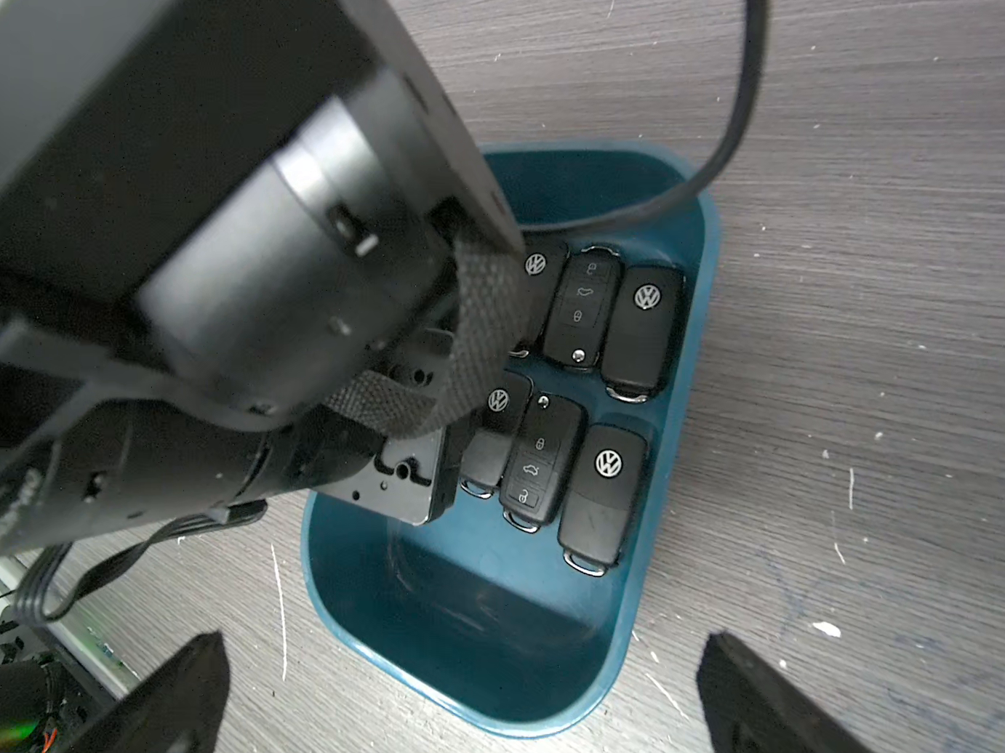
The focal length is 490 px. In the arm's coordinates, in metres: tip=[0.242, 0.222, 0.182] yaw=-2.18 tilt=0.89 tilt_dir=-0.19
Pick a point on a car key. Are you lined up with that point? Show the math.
Car key: at (646, 306)
Where the gripper would land if it went straight down: (639, 593)
Error right in the image ≈ 0.021 m
Error up in the image ≈ 0.129 m
Image right, in the arm's axes = (cos(yaw), sin(yaw)) = (cos(-2.18), sin(-2.18)) = (-0.572, -0.820)
Image up, in the arm's axes = (-sin(yaw), cos(yaw)) = (0.820, -0.572)
Move = error right · image right + error up · image up = 0.021 · (-0.572, -0.820) + 0.129 · (0.820, -0.572) = (0.094, -0.091) m
Target = tip + move = (0.242, 0.222) + (0.094, -0.091) = (0.336, 0.131) m
Length of the move = √(0.094² + (-0.091)²) = 0.131 m
Lined up (within 0.02 m)? 0.131 ≥ 0.02, so no
